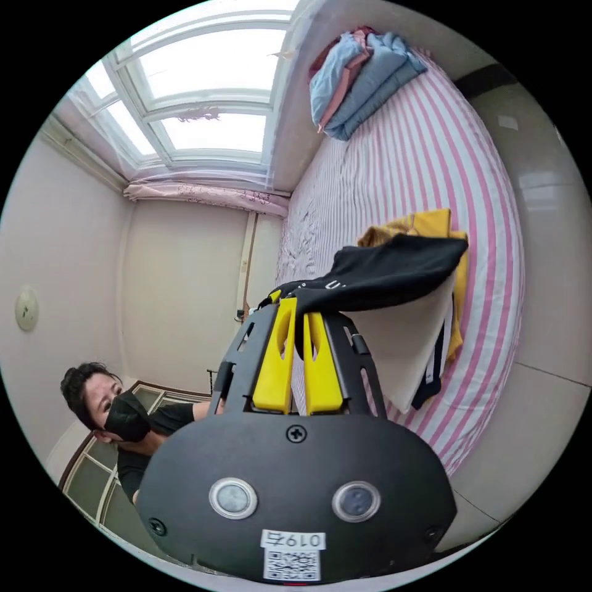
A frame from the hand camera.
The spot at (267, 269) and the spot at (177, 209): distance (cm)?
Looks like 174.0cm.

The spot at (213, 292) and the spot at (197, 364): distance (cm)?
Looks like 115.3cm.

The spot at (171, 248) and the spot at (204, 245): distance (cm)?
Looks like 52.9cm.

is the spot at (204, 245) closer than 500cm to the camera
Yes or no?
Yes

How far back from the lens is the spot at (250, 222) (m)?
It's about 2.376m away.

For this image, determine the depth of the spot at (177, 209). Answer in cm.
About 202.7cm from the camera.

